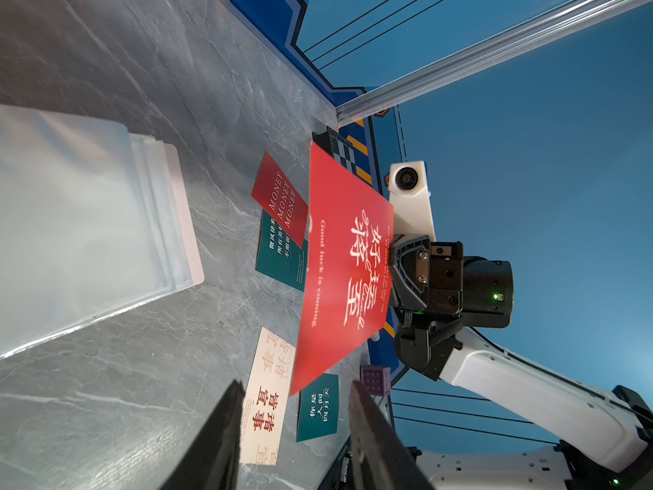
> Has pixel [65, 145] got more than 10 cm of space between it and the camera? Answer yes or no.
Yes
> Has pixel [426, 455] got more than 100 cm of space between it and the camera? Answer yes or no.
No
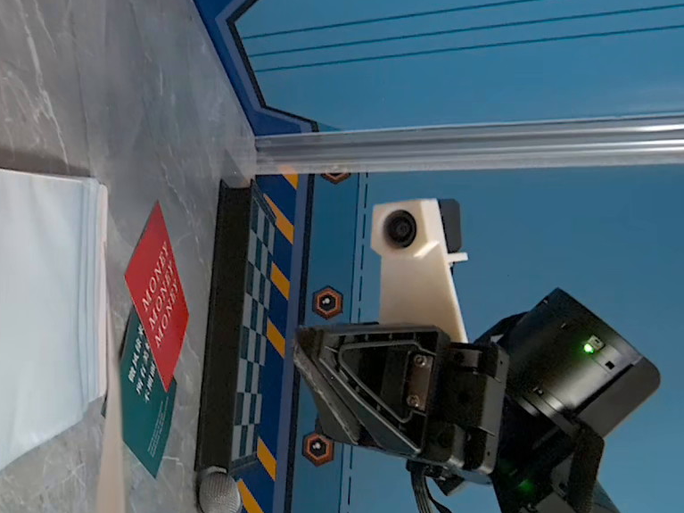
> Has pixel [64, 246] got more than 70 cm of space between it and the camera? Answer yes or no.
No
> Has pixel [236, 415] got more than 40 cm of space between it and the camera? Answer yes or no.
Yes
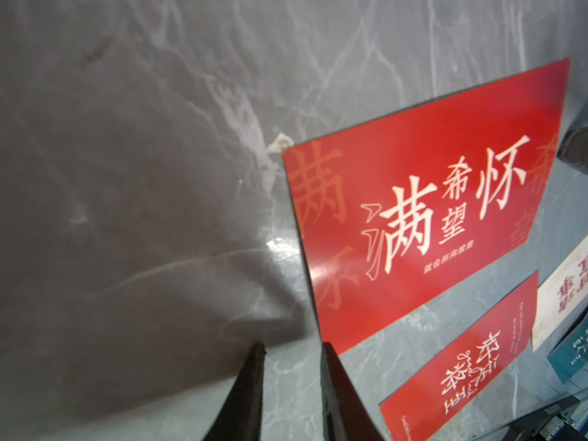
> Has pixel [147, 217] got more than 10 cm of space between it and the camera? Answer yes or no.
No
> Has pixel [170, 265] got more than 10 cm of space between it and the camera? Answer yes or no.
No
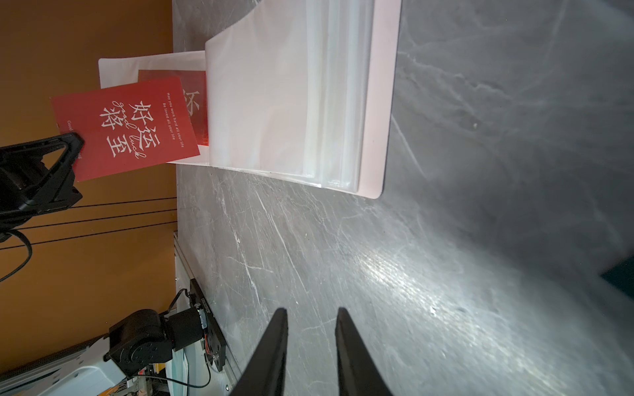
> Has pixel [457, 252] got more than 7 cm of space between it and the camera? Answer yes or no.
Yes
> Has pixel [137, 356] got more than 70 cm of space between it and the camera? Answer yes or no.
No
